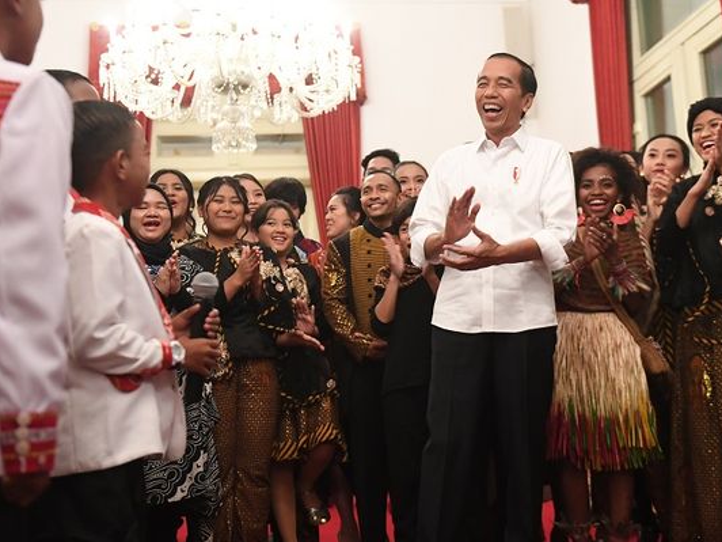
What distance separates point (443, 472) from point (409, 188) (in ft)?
5.35

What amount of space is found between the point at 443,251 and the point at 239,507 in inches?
42.4

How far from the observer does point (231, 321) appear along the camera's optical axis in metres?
2.75

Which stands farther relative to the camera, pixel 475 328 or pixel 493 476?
pixel 493 476

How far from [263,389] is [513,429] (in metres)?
0.87

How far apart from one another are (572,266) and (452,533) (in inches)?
34.0

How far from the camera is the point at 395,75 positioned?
7.12m

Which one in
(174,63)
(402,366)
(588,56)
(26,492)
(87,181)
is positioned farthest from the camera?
(588,56)

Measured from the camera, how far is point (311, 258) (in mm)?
3807

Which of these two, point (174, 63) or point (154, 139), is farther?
point (154, 139)

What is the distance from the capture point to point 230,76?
4.83m

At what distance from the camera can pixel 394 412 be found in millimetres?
2750

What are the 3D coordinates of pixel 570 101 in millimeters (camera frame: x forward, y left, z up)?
(6595, -1571, 1272)

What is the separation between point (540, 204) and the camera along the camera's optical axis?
91.8 inches

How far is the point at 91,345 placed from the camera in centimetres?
137

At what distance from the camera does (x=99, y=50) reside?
663cm

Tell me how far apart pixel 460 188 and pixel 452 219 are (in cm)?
26

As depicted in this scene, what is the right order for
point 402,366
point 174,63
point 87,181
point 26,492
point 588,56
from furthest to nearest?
1. point 588,56
2. point 174,63
3. point 402,366
4. point 87,181
5. point 26,492

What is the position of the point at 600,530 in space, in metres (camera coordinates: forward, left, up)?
(2.58, -0.69, -0.75)

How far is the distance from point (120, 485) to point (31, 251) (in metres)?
0.49

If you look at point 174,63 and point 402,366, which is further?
point 174,63

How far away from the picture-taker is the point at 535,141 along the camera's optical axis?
2.41m

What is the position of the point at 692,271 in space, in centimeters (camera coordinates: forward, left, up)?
(267, -100, 0)
